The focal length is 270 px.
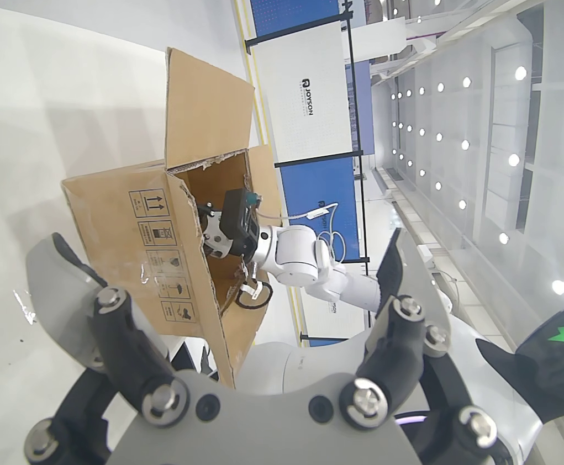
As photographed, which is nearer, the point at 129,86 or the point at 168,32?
the point at 129,86

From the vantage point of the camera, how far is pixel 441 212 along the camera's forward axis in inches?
266.53

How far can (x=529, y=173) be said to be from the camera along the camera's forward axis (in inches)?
177.37

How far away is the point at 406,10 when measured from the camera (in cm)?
600.1

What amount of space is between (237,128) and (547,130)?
585.8 centimetres

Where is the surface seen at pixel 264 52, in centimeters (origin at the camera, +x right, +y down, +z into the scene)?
(-19.3, -201.2, 283.0)

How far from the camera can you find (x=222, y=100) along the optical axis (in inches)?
14.21

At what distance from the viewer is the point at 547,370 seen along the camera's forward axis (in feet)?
1.481

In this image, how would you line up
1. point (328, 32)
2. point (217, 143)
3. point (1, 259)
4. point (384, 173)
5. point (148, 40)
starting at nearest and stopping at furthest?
point (1, 259) → point (217, 143) → point (148, 40) → point (328, 32) → point (384, 173)

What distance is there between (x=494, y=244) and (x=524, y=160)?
1708mm

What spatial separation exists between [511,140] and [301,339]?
16.669ft

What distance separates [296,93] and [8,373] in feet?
10.612

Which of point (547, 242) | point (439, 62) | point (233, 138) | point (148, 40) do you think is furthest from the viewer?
point (439, 62)

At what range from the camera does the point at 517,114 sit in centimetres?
446.7

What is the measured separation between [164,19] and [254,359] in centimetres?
190.7

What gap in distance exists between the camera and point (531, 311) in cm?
450.6

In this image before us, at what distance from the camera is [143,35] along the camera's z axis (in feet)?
4.223

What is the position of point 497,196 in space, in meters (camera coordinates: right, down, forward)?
(4.198, -0.689, 5.169)

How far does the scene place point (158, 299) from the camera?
1.138 feet

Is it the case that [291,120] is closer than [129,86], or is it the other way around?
[129,86]

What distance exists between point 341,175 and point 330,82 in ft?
3.454

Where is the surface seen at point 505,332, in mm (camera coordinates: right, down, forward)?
(4096, 1839, 4903)

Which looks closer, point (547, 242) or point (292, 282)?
point (292, 282)
